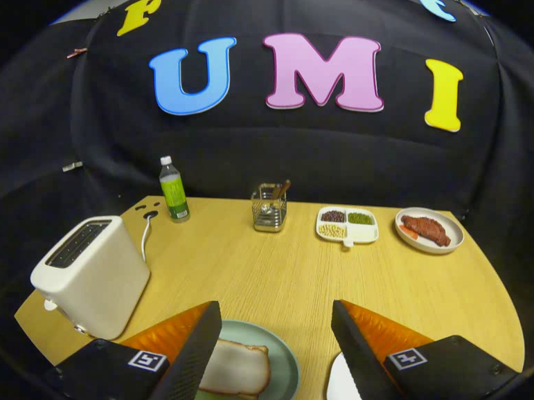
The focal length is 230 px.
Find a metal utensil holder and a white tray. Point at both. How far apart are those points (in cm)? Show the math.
Metal utensil holder: pixel (269, 207), depth: about 55.0 cm
White tray: pixel (361, 234), depth: about 50.5 cm
Offset across the image: about 22.7 cm
Depth offset = 55.0 - 50.5 = 4.5 cm
Total distance = sqrt(offset across the image^2 + depth offset^2) = sqrt(22.7^2 + 4.5^2) = 23.1 cm
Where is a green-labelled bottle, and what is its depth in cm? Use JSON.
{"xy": [171, 178], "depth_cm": 56.1}
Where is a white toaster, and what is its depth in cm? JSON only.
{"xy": [91, 273], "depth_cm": 23.1}
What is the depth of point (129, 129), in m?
0.681
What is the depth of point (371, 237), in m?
0.495
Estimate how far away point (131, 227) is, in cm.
59.4
